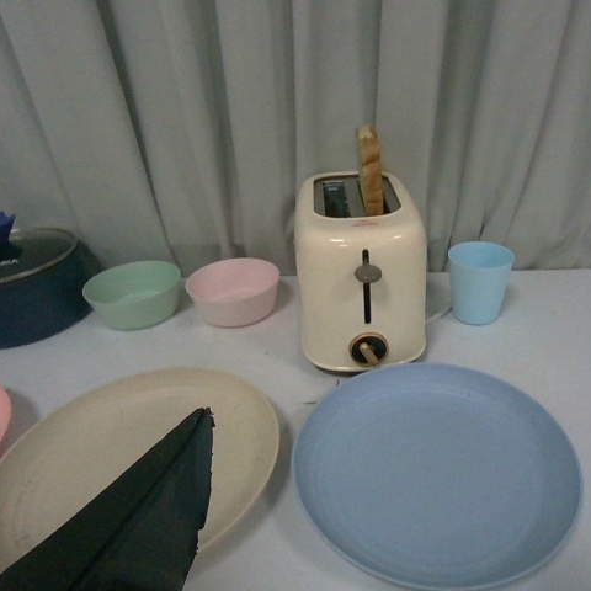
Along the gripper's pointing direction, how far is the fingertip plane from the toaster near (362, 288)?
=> approximately 33.4 centimeters
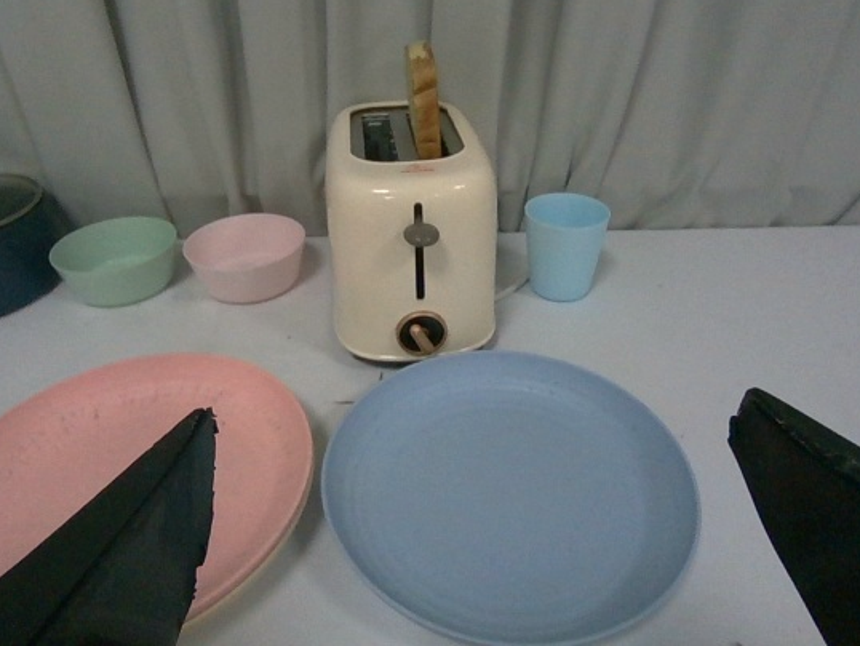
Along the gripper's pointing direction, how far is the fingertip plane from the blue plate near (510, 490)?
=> approximately 20.4 centimeters
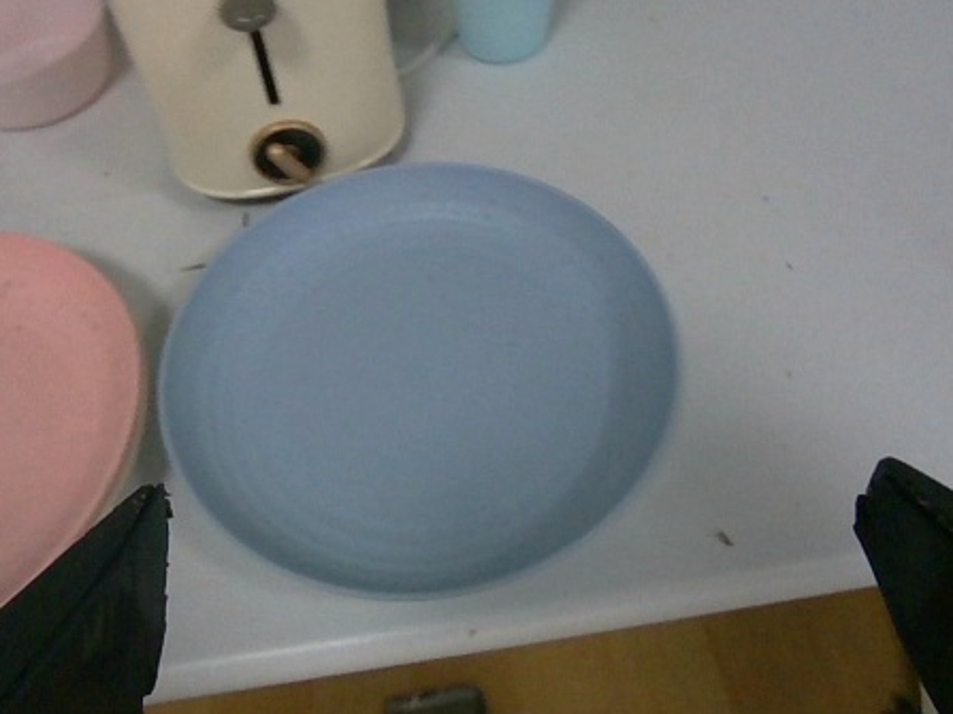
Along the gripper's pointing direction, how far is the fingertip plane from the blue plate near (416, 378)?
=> approximately 24.0 centimeters
